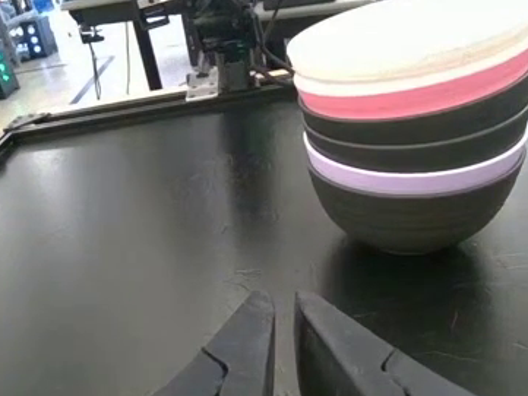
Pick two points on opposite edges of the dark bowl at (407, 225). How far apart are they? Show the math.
Physical size ≈ 11.3 cm
Edge pixels: (328, 213), (504, 203)
Size in pixels = sqrt((504 - 328)^2 + (213 - 203)^2) = 176 px
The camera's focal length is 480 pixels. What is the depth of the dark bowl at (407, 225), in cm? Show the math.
Distance = focal length * physical size / size in pixels = 480 * 11.3 / 176 = 30.8 cm
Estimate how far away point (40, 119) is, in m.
0.78
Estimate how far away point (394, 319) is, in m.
0.31
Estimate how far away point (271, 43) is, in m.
1.06
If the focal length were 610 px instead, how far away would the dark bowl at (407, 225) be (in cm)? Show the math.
Distance = focal length * physical size / size in pixels = 610 * 11.3 / 176 = 39.2 cm
